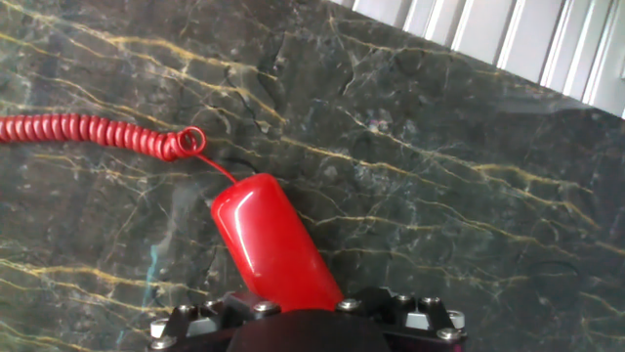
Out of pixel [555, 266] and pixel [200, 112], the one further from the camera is pixel [555, 266].
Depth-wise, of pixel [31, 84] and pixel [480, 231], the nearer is pixel [31, 84].
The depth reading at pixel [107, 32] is 27.1 cm.
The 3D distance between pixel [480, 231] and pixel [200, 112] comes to 21.5 cm.
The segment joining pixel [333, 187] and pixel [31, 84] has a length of 19.5 cm.
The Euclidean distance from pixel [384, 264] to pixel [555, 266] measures 13.7 cm.
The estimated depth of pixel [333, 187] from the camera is 30.1 cm.
